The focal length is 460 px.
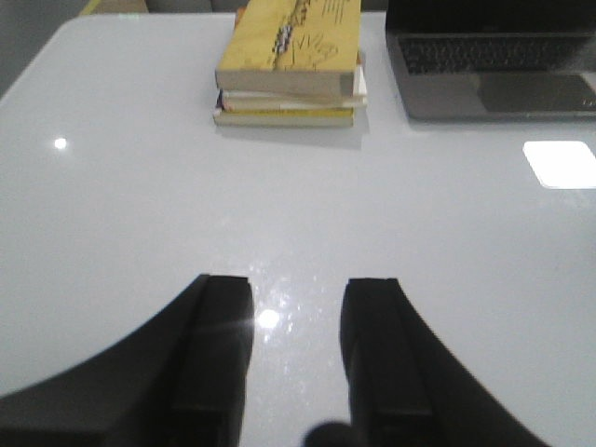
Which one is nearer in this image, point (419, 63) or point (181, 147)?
point (181, 147)

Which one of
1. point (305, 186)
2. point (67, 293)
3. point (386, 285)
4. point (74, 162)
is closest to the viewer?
point (386, 285)

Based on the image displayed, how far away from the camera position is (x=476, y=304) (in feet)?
1.12

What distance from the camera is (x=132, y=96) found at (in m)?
0.55

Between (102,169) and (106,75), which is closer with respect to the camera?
(102,169)

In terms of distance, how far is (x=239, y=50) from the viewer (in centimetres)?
49.8

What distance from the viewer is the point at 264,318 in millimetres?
335

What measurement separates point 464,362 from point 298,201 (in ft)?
0.63

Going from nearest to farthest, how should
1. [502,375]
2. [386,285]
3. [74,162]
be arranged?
[386,285], [502,375], [74,162]

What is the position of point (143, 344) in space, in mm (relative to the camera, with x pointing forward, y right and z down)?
(81, -27, 25)

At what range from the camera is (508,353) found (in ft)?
1.03

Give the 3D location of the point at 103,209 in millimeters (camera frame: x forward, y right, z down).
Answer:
(416, -177, 6)

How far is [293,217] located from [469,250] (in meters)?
0.15

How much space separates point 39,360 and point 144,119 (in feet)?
0.93

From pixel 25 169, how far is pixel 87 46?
26.2 cm

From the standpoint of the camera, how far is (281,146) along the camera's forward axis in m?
0.48

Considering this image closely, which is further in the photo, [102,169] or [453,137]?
[453,137]

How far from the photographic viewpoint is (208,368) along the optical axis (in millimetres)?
82

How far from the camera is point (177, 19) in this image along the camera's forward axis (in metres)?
0.70

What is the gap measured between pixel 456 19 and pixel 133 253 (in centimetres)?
52.3

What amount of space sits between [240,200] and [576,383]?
0.29m

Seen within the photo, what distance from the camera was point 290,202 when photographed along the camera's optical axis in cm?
42.0

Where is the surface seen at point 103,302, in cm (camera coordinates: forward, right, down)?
(34.7, -14.7, 7.5)
